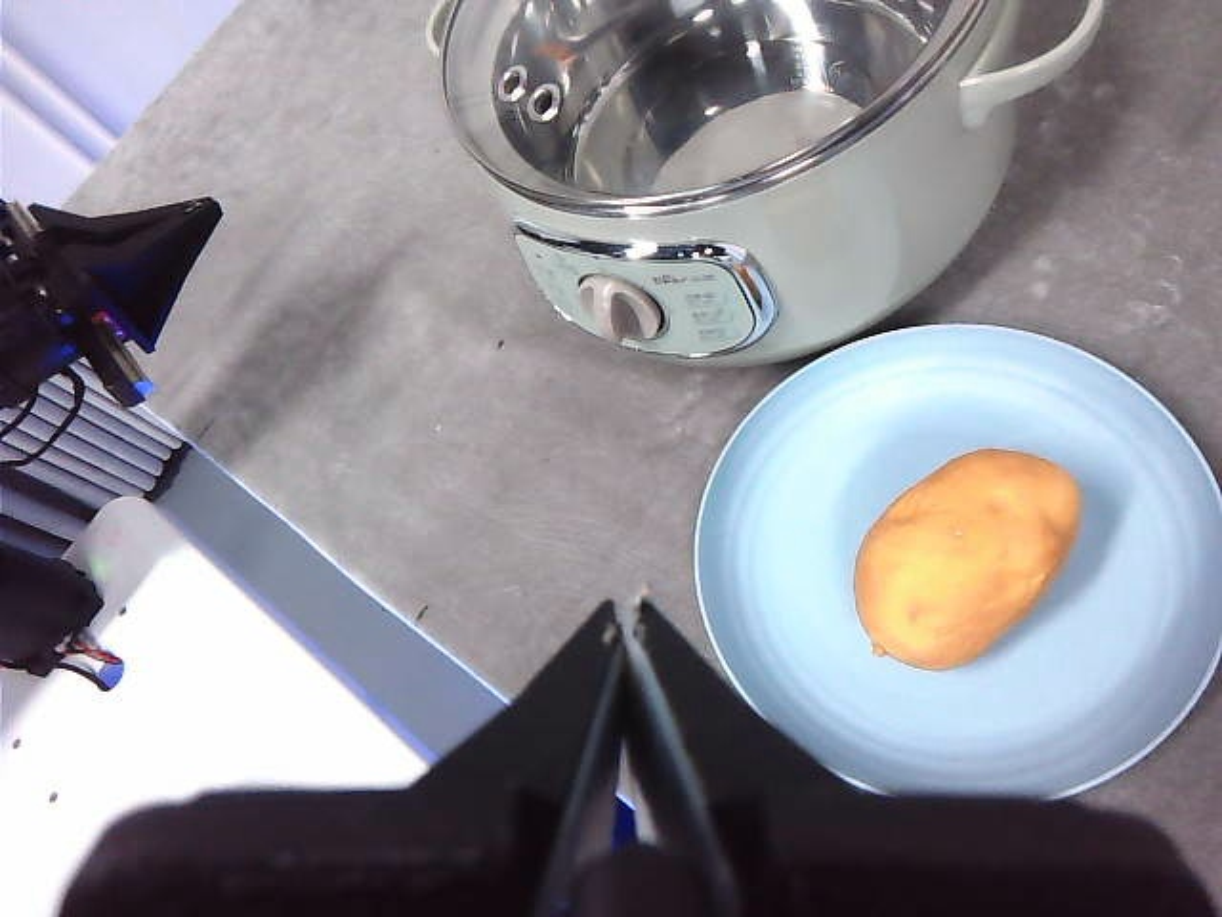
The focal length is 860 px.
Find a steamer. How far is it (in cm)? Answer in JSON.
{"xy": [898, 230], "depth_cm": 34.7}
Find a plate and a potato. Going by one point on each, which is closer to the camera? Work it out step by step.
Plate: pixel (802, 497), depth ≈ 39.2 cm
Potato: pixel (969, 554), depth ≈ 30.3 cm
Compare the depths: 30.3 < 39.2
Closer: potato
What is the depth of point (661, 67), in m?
0.473
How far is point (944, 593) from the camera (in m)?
0.305
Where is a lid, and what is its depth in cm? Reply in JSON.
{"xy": [575, 86], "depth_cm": 45.2}
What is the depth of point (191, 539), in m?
0.527
